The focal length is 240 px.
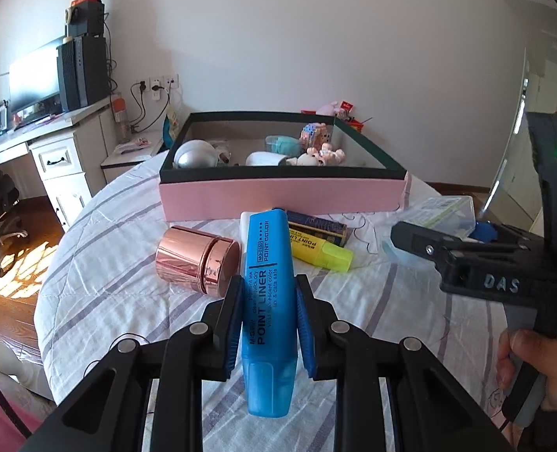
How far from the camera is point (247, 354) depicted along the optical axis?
0.291 ft

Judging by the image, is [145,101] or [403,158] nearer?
[145,101]

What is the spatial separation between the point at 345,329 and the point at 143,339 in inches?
5.41

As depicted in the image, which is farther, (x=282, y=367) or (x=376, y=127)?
(x=376, y=127)

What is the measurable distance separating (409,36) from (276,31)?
3.163ft

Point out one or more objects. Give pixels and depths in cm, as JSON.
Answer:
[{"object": "rose-gold canister", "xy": [197, 259], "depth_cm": 15.7}, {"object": "pink box", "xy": [283, 197], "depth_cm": 24.7}, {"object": "striped bedcover", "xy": [370, 314], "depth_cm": 17.3}, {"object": "blue highlighter", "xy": [267, 307], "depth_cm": 9.9}, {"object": "yellow highlighter", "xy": [320, 250], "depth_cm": 20.8}]

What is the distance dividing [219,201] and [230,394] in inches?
6.93

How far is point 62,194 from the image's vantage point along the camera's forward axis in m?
0.793

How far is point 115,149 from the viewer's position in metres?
1.027

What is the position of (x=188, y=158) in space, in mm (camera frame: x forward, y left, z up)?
(227, 91, 69)

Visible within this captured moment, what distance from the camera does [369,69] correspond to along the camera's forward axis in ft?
4.088

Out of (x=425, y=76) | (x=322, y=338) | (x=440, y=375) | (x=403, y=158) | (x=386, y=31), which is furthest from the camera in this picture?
(x=403, y=158)

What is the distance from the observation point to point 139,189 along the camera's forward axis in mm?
272

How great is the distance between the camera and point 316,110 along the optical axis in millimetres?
1379

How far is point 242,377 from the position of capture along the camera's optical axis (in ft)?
0.418

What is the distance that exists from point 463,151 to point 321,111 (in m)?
1.717

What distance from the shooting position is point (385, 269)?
8.37 inches

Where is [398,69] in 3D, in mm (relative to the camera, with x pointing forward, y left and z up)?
(1260, -856, 1079)
